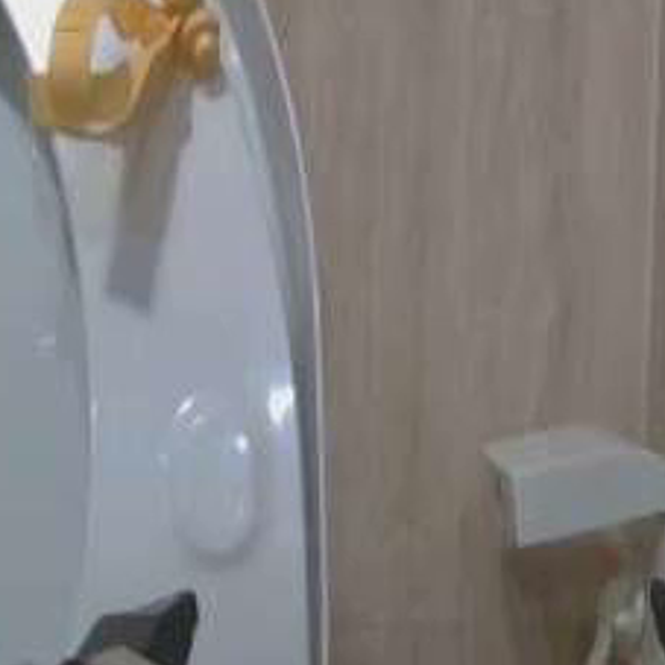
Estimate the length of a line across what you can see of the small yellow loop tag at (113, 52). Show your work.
Physical size ≈ 7.3 cm
Edge pixels: (30, 86), (212, 13)
Apparent size = sqrt((212 - 30)^2 + (86 - 13)^2) = 196 px
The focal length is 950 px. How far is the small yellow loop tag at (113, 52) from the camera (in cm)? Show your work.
Depth = focal length * physical size / apparent size = 950 * 7.3 / 196 = 35.4 cm
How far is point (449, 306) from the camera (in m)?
0.689
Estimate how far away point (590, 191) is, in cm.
71.2
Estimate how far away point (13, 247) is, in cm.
41.2
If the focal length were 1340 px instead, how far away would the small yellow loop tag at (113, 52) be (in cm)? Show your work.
Depth = focal length * physical size / apparent size = 1340 * 7.3 / 196 = 49.9 cm
